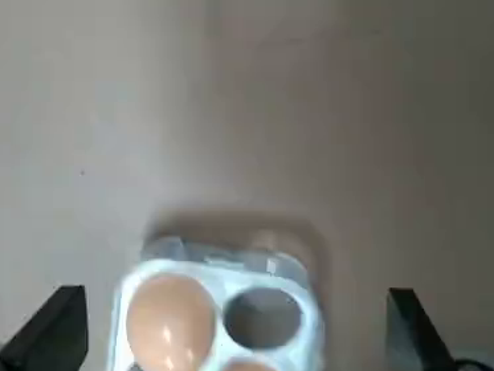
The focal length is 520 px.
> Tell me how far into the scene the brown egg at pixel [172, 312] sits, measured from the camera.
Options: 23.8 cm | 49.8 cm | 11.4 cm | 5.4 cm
23.8 cm
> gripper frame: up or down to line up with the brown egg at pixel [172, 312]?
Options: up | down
down
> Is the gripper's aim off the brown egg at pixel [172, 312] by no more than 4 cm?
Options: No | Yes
No
